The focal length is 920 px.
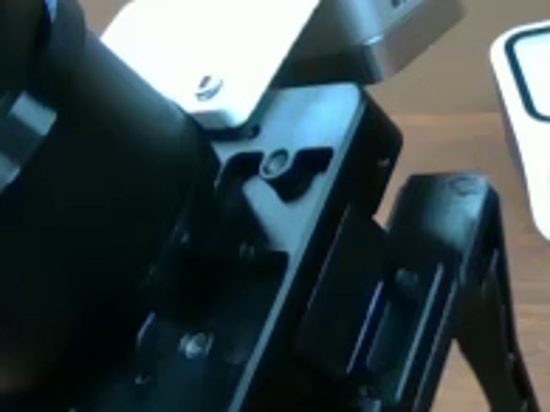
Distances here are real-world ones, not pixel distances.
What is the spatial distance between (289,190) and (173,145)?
0.021m

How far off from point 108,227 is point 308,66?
0.060 metres

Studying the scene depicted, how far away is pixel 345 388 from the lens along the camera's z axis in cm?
15.3

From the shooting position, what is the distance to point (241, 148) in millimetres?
168

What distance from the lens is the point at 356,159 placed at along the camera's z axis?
154 mm

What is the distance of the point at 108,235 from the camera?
0.153 m

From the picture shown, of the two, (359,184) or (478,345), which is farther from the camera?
(478,345)

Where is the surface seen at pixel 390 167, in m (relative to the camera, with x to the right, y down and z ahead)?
(0.020, -0.007, 0.160)

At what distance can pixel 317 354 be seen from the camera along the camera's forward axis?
0.485 feet

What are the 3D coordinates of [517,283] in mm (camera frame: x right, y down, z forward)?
(124, 40, 460)

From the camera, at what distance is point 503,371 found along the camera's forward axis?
179mm

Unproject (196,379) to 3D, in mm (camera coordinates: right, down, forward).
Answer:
(-11, 26, 145)

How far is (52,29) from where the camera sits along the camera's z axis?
0.147 metres

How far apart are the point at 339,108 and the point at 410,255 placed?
1.18 inches

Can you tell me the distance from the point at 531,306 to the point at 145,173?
322mm

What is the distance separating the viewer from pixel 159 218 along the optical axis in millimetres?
159

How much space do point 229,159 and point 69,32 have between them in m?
0.035

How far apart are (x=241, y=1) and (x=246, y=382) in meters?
0.088

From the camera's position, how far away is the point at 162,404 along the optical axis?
0.147 meters
